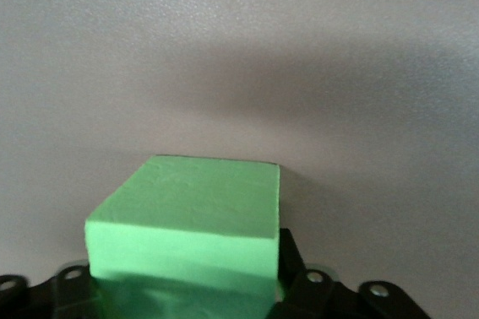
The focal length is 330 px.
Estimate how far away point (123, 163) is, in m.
0.16
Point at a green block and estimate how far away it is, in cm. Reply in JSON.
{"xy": [182, 242], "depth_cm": 9.7}
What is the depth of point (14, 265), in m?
0.19
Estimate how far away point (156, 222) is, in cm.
10.0
